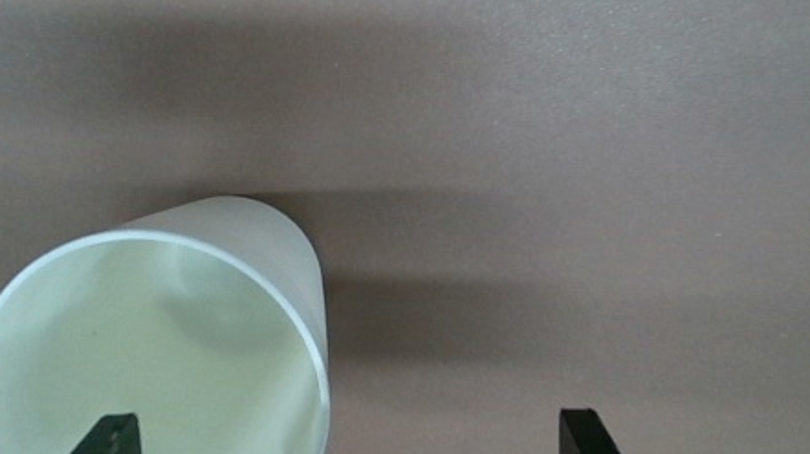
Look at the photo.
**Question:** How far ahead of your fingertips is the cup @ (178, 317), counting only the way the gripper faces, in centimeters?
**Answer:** Roughly 6.4 cm.

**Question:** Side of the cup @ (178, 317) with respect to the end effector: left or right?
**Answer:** Left.

